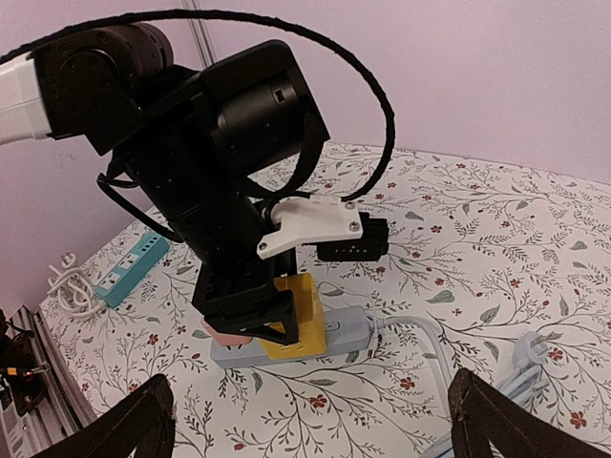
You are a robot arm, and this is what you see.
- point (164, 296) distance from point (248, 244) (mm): 311
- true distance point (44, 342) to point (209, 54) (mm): 785
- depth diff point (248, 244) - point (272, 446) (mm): -36
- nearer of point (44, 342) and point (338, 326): point (338, 326)
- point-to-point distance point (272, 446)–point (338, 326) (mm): 139
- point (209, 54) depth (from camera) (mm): 774
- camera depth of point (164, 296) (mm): 460
